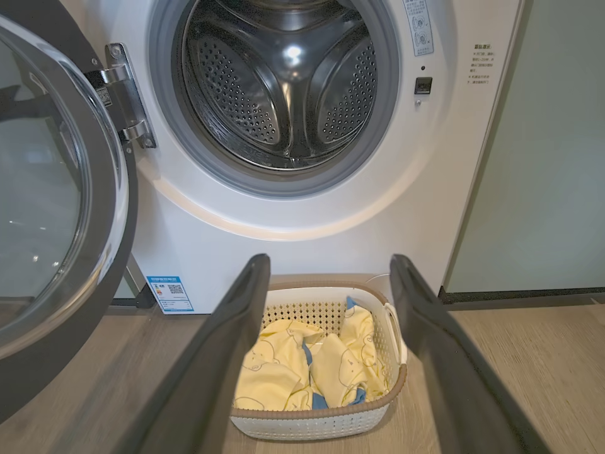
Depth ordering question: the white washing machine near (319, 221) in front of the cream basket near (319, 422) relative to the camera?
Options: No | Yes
No
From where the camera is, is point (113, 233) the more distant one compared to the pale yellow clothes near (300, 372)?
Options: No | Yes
No
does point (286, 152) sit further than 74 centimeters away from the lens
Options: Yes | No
No
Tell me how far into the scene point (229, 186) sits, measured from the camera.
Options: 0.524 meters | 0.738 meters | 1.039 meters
0.524 meters
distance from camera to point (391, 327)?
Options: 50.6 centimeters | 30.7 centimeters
50.6 centimeters
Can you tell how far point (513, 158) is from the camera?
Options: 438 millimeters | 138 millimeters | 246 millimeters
438 millimeters
